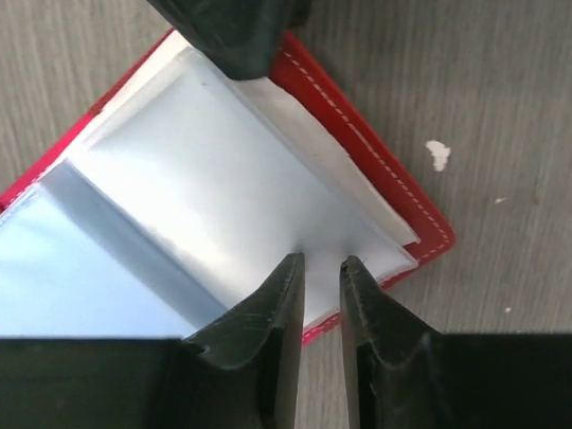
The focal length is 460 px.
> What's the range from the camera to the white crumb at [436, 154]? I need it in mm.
139 millimetres
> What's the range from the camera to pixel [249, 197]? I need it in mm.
140 millimetres
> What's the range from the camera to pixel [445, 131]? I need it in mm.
136 millimetres
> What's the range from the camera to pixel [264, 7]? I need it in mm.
79 millimetres
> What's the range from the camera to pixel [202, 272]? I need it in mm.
152 millimetres
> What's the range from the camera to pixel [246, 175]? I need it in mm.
137 millimetres
